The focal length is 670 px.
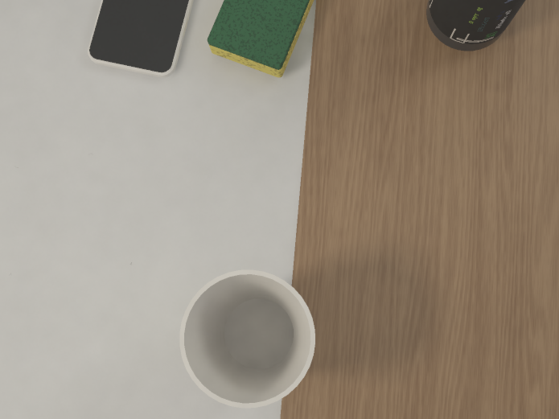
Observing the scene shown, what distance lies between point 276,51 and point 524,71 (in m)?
0.207

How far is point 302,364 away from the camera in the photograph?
1.427 feet

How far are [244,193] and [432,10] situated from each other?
0.214 metres

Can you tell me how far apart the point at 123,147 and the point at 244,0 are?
15.9 centimetres

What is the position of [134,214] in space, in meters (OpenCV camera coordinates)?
(-0.121, 0.004, 0.558)

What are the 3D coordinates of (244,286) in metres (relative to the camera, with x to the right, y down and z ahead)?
(-0.025, 0.055, 0.480)

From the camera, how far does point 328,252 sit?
0.546 metres

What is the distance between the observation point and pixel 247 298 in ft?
1.739

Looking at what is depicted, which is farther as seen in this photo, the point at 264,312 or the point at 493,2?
the point at 264,312

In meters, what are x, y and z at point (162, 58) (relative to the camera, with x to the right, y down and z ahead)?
(-0.099, -0.128, 0.570)

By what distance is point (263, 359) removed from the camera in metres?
0.530

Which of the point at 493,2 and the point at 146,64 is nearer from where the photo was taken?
the point at 493,2

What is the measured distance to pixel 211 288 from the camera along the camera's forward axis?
0.442 metres

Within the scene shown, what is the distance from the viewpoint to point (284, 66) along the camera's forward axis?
0.559m

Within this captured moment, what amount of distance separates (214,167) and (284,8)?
14.3cm

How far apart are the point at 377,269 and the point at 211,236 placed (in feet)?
0.454

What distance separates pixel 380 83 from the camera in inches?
22.28

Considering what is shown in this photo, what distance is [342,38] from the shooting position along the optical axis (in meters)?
0.573

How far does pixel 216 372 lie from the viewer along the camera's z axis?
1.536 ft

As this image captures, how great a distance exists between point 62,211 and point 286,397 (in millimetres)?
241
